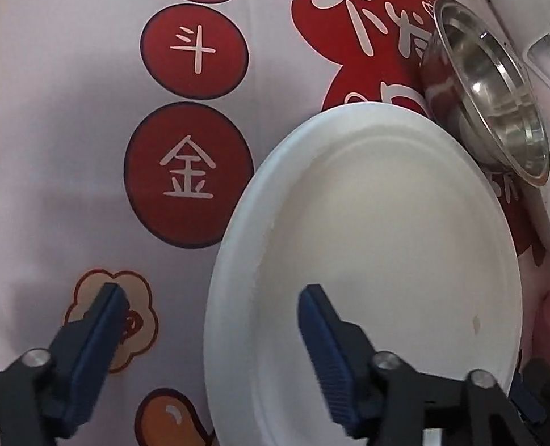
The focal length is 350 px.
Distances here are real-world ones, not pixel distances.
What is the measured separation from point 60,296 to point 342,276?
4.67 inches

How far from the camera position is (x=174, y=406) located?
0.115 m

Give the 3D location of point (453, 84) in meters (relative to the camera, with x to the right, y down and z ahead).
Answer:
(0.111, -0.080, 0.179)

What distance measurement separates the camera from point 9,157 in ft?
0.346

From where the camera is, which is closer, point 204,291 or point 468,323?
point 204,291

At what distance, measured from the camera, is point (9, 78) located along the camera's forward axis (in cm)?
11.0

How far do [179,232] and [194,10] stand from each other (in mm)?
121

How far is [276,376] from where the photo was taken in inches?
5.28

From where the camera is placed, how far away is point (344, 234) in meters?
0.163

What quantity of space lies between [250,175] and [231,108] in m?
0.033

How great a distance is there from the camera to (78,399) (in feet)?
0.210

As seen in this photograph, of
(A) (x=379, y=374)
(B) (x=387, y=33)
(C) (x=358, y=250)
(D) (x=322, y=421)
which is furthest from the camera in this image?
(B) (x=387, y=33)

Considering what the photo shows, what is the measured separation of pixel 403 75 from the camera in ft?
0.721

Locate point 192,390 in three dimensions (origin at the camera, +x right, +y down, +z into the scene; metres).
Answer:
(-0.029, 0.064, 0.119)

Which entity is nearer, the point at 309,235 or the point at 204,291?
the point at 204,291

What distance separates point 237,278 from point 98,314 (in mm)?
48

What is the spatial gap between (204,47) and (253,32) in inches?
1.33

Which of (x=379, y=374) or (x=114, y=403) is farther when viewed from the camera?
(x=114, y=403)

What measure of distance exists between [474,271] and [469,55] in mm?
172

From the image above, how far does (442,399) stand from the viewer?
75 mm

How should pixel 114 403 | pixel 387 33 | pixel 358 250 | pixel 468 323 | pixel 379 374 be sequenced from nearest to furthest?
pixel 379 374
pixel 114 403
pixel 358 250
pixel 468 323
pixel 387 33

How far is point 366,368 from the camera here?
0.271 feet

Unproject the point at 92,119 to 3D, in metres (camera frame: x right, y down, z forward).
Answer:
(-0.073, -0.043, 0.124)
